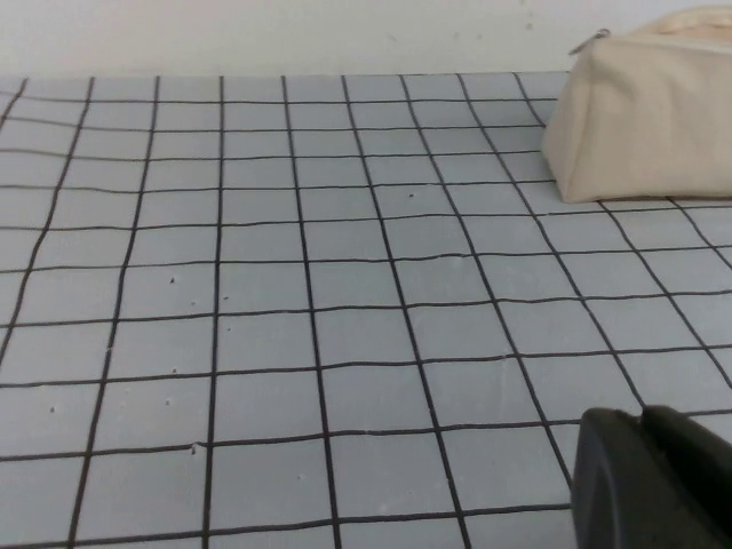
Looking at this photo, what's the depth of the spot at pixel (642, 406)? Roughly is fine.
Answer:
311 mm.
Please estimate how far the spot at pixel (642, 406) lies from the spot at pixel (480, 523). Roughly is fine.
Answer:
100 mm.
So which is further, the spot at pixel (706, 235) or the spot at pixel (480, 523)?
Answer:
The spot at pixel (706, 235).
Length of the straight line joining the spot at pixel (176, 427) and the spot at pixel (614, 297)? Roughly is fine.
Answer:
231 mm.
What's the z-distance of the spot at pixel (614, 297) from the camera? Roughly is fine.
Answer:
368 mm.
Depth-wise, the spot at pixel (631, 144) or the spot at pixel (176, 427): which comes first?
Answer:
The spot at pixel (176, 427).
From the spot at pixel (148, 74), how far is the spot at pixel (706, 235)? Roughly is fine.
Answer:
416 mm.
What's the distance from my viewpoint to the spot at pixel (148, 74)? Roughly is fine.
Answer:
543 mm.
